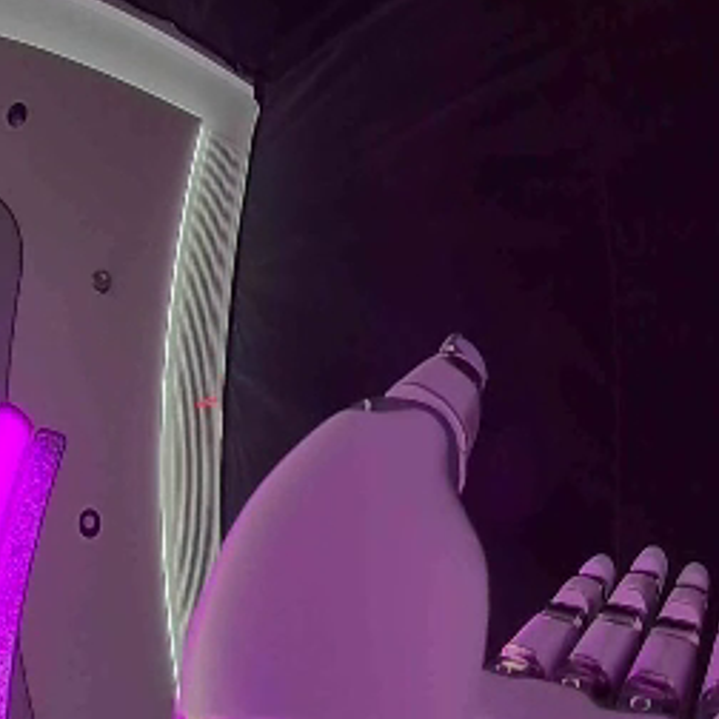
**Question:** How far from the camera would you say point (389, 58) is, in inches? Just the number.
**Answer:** 41.2

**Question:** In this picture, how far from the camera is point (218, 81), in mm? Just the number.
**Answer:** 1530

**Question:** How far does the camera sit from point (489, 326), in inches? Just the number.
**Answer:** 25.2

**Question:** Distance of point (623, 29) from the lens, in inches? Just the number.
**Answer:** 20.9

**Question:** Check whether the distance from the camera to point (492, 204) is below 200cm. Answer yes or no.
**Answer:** yes

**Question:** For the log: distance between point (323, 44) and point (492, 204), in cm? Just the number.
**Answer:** 105.2

